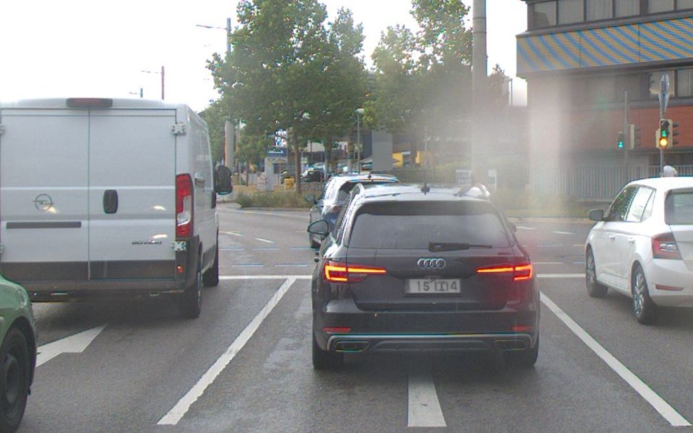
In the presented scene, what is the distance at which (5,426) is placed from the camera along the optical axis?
664 cm

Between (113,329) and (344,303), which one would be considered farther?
(113,329)

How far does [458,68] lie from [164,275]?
34163 millimetres

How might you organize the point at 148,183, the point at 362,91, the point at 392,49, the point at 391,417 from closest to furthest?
the point at 391,417 → the point at 148,183 → the point at 392,49 → the point at 362,91

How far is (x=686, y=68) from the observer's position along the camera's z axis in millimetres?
53553

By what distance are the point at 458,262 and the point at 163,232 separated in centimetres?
428

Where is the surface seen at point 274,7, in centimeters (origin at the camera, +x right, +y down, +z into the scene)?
(-331, -925, 5325)

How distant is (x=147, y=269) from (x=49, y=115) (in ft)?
5.64

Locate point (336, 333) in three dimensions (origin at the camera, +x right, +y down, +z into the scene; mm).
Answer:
(-64, 780, 8084)

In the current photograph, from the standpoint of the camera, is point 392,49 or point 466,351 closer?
point 466,351

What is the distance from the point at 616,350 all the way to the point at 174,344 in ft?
13.1

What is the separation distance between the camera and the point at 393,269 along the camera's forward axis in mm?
8048

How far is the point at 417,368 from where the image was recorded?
819cm

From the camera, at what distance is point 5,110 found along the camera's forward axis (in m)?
11.4

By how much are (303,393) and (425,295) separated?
1066mm

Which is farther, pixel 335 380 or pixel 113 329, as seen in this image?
pixel 113 329

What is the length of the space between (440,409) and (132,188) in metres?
4.67

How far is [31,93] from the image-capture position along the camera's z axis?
37.0 feet

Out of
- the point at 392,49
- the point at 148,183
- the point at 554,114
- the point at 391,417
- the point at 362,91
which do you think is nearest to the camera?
the point at 391,417

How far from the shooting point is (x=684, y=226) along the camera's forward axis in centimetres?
1101

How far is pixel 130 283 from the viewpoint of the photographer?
1148cm

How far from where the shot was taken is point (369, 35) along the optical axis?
53.7 m

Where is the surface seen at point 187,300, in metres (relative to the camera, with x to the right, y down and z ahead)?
(-1.56, 0.78, 11.51)
